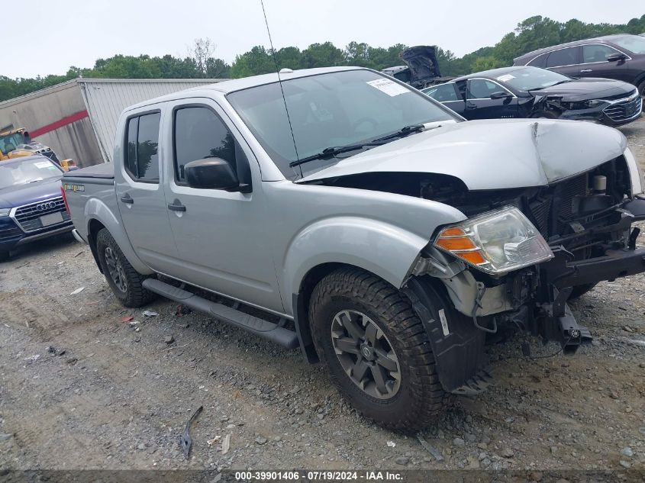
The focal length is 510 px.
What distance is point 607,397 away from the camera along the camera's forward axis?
2.78 meters

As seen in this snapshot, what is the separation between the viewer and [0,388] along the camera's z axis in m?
4.08

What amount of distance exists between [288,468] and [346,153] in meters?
1.83

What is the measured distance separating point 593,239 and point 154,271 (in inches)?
141

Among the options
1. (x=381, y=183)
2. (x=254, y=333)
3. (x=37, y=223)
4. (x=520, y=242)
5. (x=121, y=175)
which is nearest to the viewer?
(x=520, y=242)

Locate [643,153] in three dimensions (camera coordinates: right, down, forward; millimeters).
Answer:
(4966, -1360, 7898)

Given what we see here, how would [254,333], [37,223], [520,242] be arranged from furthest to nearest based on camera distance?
[37,223], [254,333], [520,242]

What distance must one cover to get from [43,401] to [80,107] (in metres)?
17.0

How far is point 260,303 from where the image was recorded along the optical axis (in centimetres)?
342

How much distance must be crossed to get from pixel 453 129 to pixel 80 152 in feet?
63.6

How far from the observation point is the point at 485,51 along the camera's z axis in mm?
66312

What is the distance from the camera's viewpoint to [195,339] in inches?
173

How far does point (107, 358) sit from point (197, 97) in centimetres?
234

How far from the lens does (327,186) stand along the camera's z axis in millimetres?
2734

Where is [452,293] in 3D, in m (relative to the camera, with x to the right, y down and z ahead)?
(0.59, 0.24, 2.32)

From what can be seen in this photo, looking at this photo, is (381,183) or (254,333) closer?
(381,183)

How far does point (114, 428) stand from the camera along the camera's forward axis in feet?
10.8

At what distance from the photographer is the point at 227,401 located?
339 centimetres

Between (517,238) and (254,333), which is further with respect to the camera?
(254,333)

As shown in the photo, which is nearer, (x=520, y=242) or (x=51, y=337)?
(x=520, y=242)

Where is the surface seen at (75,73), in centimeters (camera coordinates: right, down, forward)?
(-3641, -2480, 7531)

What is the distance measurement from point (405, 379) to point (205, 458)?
1246 millimetres

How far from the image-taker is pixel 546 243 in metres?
2.29
